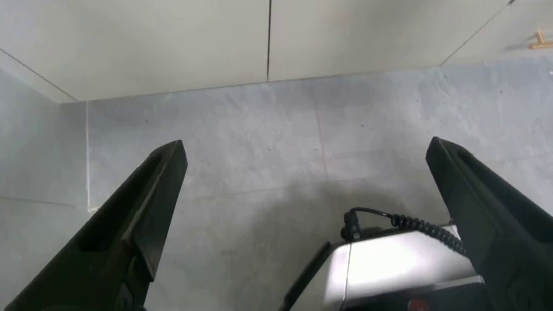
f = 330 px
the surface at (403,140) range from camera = 82.1 cm
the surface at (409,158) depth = 81.3 cm
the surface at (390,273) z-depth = 51.8 cm
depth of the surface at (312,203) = 77.6 cm
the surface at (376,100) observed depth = 84.0 cm
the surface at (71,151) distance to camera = 70.5 cm
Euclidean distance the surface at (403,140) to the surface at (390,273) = 40.1 cm
